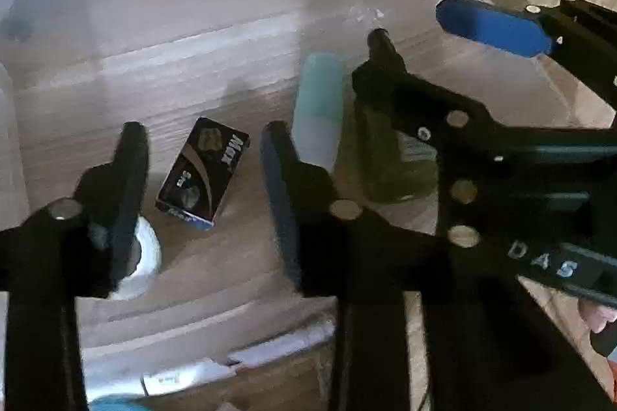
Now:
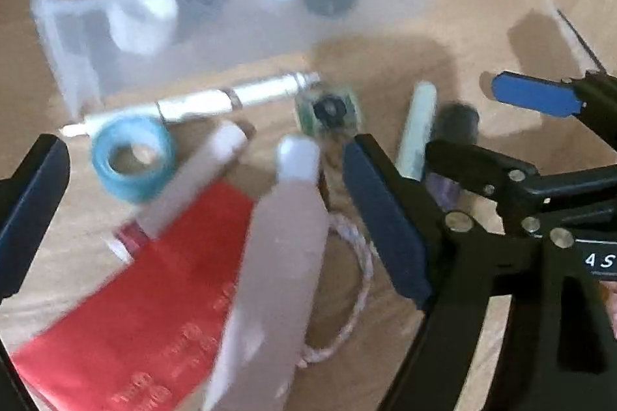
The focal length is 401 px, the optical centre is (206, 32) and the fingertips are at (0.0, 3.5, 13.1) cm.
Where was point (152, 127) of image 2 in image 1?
[133, 410]
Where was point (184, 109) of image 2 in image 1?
[176, 385]
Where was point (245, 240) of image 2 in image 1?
out of view
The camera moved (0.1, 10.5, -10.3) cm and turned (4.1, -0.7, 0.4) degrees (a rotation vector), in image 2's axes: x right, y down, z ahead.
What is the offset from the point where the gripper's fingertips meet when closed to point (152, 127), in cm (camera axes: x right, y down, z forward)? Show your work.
Same point in image 1: (133, 410)
Lens distortion: too large to triangulate
Depth by eye ≈ 18.6 cm
Right of the camera = (x − centre x) × depth ÷ focal length = (152 − 206) × 18.6 ÷ 401 = -2.5 cm
Down from the camera = (y − centre y) × depth ÷ focal length = (127 − 32) × 18.6 ÷ 401 = 4.4 cm
Offset = (right, down, depth) − fingertips = (-2.5, 4.4, 18.6) − (0.0, 3.5, 13.1) = (-2.5, 0.9, 5.5) cm
Would closing now pinch that exact spot? no
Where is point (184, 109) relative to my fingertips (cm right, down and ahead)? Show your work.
Same point in image 1: (176, 385)
Lens distortion: too large to triangulate
Depth by eye ≈ 20.2 cm
Right of the camera = (x − centre x) × depth ÷ focal length = (184 − 206) × 20.2 ÷ 401 = -1.1 cm
Down from the camera = (y − centre y) × depth ÷ focal length = (109 − 32) × 20.2 ÷ 401 = 3.9 cm
Offset = (right, down, depth) − fingertips = (-1.1, 3.9, 20.2) − (0.0, 3.5, 13.1) = (-1.1, 0.4, 7.1) cm
Would closing now pinch that exact spot? no
